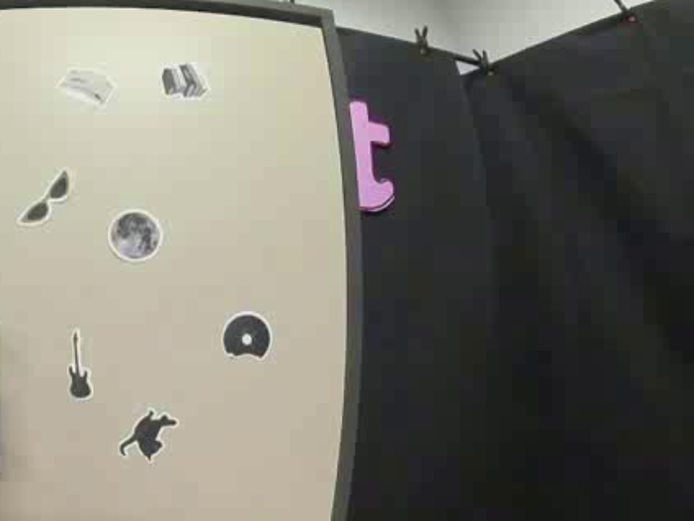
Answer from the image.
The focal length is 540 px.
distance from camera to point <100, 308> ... 36.1 centimetres
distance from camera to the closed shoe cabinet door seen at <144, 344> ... 37.4 centimetres
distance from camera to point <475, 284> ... 128.3 centimetres
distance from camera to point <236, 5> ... 43.9 centimetres
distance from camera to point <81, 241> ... 36.0 centimetres
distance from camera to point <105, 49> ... 38.6 centimetres
